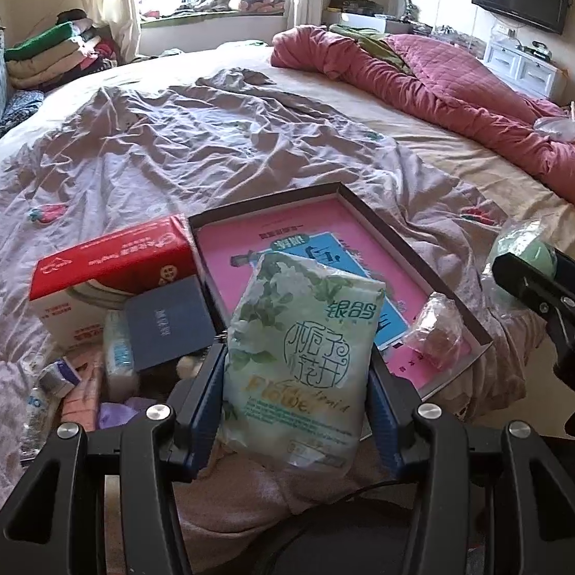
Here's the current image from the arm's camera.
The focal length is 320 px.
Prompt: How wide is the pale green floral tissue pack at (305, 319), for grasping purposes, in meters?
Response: around 0.049m

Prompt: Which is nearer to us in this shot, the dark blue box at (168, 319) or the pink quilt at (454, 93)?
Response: the dark blue box

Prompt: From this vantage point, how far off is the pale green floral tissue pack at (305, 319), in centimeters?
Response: around 11.1cm

